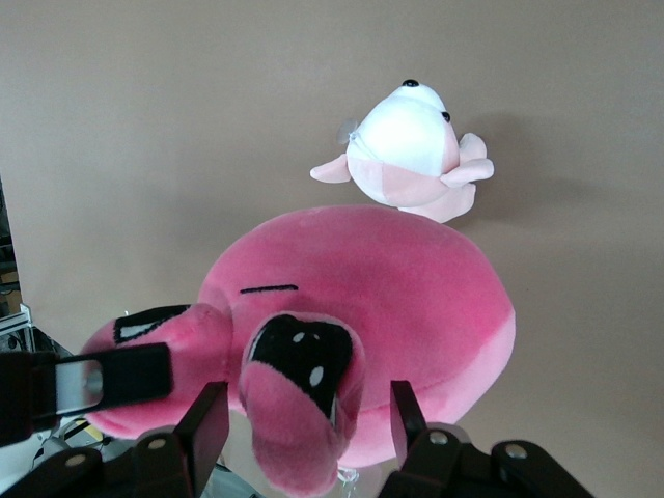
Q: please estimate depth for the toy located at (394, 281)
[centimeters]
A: Close to 17.8 centimeters.
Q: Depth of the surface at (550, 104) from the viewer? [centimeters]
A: The depth is 41.7 centimeters.
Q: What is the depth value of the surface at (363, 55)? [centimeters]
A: 50.8 centimeters or so.
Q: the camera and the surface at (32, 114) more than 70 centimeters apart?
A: yes
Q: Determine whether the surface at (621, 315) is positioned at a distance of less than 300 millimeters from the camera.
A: no
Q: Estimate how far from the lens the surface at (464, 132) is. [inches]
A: Looks like 18.4 inches.
